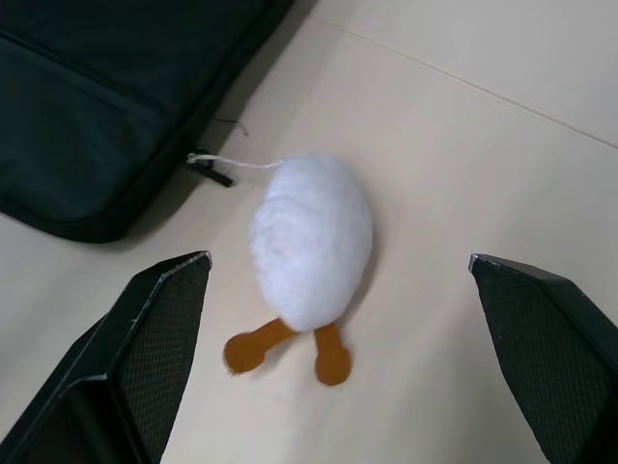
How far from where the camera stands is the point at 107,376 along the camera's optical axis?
5.7 centimetres

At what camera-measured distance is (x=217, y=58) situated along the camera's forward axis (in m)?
0.24

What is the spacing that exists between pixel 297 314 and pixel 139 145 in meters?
0.13

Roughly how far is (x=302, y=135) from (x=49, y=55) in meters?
0.17

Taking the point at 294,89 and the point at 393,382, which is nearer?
the point at 393,382

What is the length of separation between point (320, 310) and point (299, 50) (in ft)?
0.66

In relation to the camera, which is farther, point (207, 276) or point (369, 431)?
point (369, 431)

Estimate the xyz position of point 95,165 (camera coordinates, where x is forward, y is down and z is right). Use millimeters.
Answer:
(203, -35, -114)

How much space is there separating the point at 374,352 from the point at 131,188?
15.3cm

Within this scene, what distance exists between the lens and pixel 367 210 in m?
0.19

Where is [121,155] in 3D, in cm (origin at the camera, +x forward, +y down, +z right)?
(20.5, -4.1, -10.1)

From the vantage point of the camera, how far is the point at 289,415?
173mm

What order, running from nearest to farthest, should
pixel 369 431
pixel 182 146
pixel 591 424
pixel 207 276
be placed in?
pixel 591 424 < pixel 207 276 < pixel 369 431 < pixel 182 146

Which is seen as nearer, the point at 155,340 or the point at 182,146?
the point at 155,340

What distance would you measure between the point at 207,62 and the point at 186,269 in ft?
0.62

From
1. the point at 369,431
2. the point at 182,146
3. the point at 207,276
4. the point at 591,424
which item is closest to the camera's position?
the point at 591,424

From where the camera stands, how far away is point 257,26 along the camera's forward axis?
0.26 m

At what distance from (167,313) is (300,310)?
0.10 m

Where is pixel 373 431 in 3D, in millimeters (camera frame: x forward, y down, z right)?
(167, 89, 29)

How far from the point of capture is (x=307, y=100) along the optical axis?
0.26m

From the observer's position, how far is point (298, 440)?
0.555 feet

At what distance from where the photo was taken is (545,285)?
0.07 meters

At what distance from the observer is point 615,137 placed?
222 millimetres
